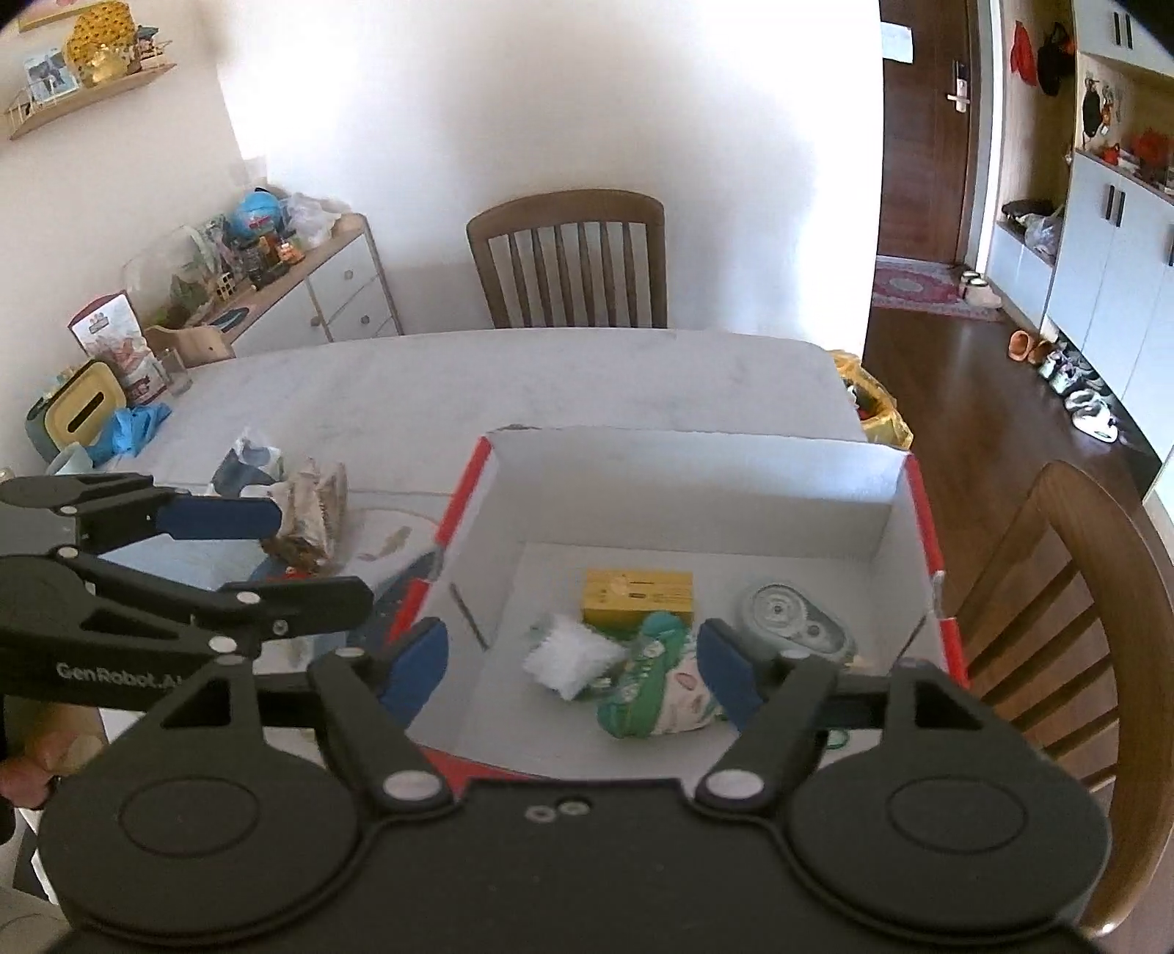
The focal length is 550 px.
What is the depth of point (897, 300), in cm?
205.2
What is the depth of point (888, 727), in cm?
6.4
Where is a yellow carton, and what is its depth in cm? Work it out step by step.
Position in the image: (617, 597)
Edges: (582, 600), (692, 600)
Size in pixels = 692 - 582 = 110 px
Physical size: about 6.8 cm
Depth = focal length * physical size / size in pixels = 550 * 6.8 / 110 = 34.0 cm
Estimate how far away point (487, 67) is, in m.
0.90
